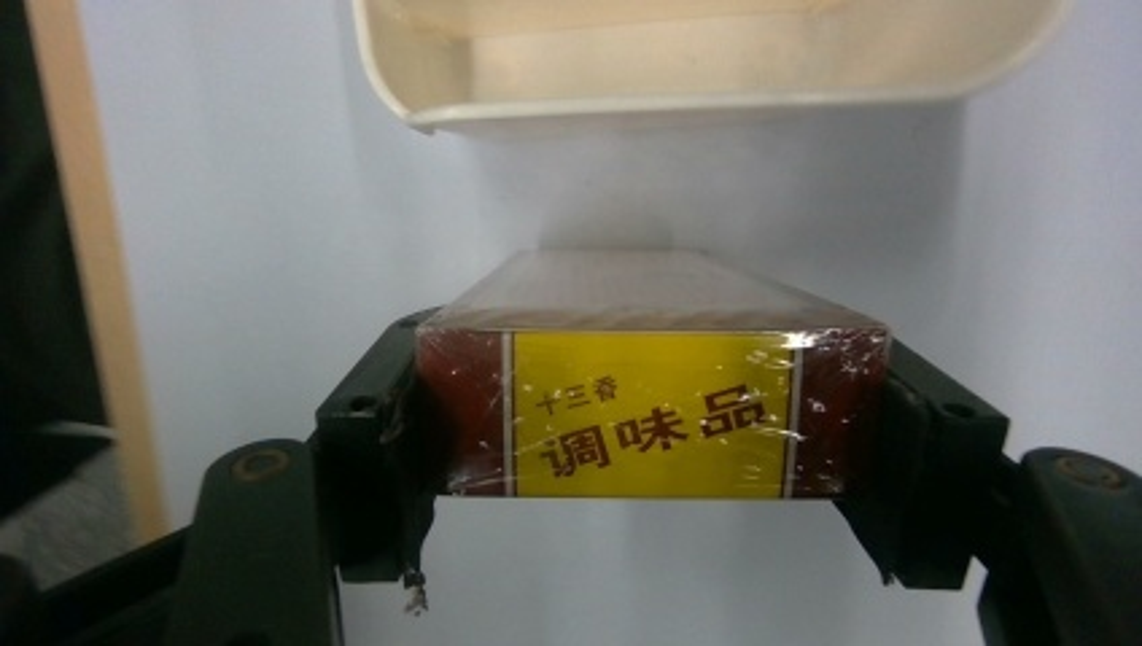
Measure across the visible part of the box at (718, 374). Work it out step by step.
True size ≈ 5.4 cm
Opposite edges: (418, 374), (884, 374)
Size in the image = 884 − 418 = 466 px
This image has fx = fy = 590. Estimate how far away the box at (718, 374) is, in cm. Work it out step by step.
Depth = focal length × true size ÷ size in the image = 590 × 5.4 ÷ 466 = 6.8 cm
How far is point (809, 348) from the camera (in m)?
0.065
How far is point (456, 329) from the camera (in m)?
0.065
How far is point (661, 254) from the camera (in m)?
0.193
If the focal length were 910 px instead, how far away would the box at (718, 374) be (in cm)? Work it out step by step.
Depth = focal length × true size ÷ size in the image = 910 × 5.4 ÷ 466 = 10.5 cm
